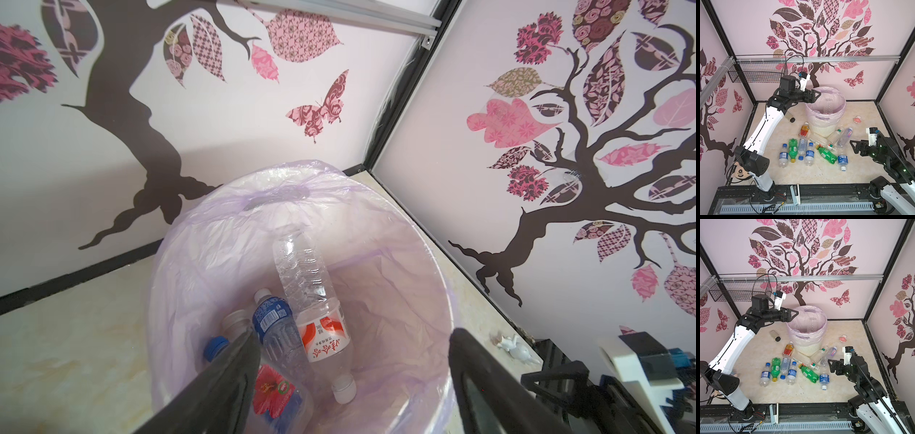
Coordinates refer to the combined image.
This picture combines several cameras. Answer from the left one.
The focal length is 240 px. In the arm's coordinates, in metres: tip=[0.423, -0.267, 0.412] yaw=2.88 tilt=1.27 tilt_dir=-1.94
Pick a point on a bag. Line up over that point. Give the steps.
Bag: pixel (376, 225)
Spot straight below the gripper: (273, 423)
Offset right in the picture ≈ 0.084 m
Offset up in the picture ≈ 0.190 m
Picture right, in the arm's axes = (cos(yaw), sin(yaw)) = (cos(2.88), sin(2.88)) = (-0.966, 0.259)
Picture up, in the arm's axes = (-sin(yaw), cos(yaw)) = (-0.259, -0.966)
Move = offset right × picture right + offset up × picture up = 0.084 × (-0.966, 0.259) + 0.190 × (-0.259, -0.966) = (-0.130, -0.162) m
New position = tip + move = (0.423, -0.267) + (-0.130, -0.162) = (0.293, -0.429) m
Length of the move = √((-0.130)² + (-0.162)²) = 0.208 m
Lined up already (within 0.02 m)? 0.208 ≥ 0.02, so no
